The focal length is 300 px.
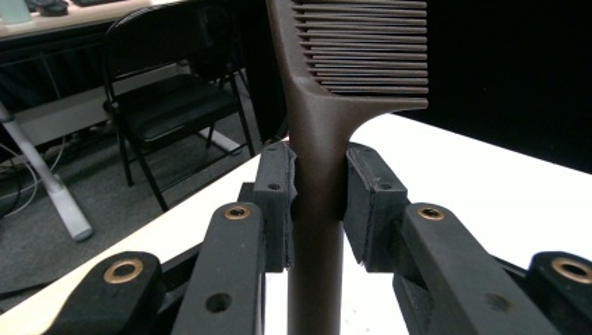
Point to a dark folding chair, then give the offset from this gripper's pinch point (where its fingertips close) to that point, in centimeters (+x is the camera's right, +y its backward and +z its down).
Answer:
(171, 91), offset (-50.1, -107.3, -30.2)

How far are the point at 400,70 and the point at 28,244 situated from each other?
152.1 cm

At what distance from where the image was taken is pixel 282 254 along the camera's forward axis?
8.3cm

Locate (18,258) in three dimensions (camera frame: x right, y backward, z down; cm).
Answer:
(-101.3, -110.0, 33.3)

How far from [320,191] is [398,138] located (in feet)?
1.31

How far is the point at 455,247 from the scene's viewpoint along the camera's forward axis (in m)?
0.06

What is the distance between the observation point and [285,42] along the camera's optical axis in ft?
0.32

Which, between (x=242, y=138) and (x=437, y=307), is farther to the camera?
(x=242, y=138)

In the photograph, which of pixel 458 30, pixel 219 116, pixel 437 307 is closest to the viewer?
pixel 437 307

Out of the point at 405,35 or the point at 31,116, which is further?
the point at 31,116

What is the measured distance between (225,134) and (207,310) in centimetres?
170.1

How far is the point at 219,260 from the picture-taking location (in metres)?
0.06

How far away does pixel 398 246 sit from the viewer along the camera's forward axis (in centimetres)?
7.9

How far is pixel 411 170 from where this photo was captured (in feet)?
1.32

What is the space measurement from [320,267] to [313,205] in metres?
0.02

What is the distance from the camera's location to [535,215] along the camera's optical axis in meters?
0.33

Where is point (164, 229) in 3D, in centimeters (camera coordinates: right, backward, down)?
(-15.9, -36.3, 7.4)

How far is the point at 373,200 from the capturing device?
79mm
